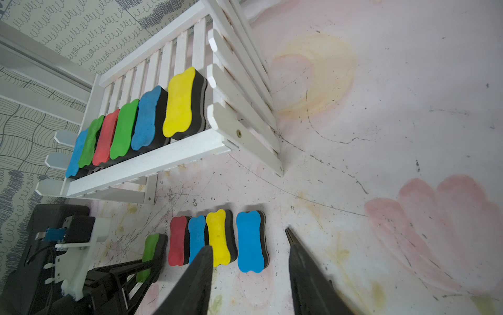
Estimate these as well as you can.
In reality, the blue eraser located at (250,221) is 3.7 centimeters wide.
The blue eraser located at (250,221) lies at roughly 24.5 centimeters from the camera.
